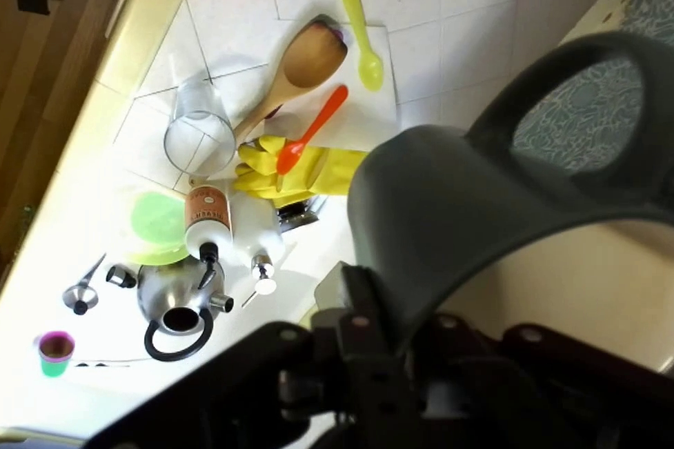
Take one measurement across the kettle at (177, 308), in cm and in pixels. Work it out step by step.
Actual size ≈ 18.1 cm
Edges: (144, 316), (230, 298)
Size in the image = √((230 - 144)² + (316 - 298)²) = 88 px
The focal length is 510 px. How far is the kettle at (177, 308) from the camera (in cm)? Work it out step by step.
Depth = focal length · actual size / size in the image = 510 · 18.1 / 88 = 104.9 cm
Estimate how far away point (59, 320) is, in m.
1.129
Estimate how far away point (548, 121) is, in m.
0.398
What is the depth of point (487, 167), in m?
0.163
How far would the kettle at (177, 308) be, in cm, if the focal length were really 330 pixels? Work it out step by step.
Depth = focal length · actual size / size in the image = 330 · 18.1 / 88 = 67.9 cm
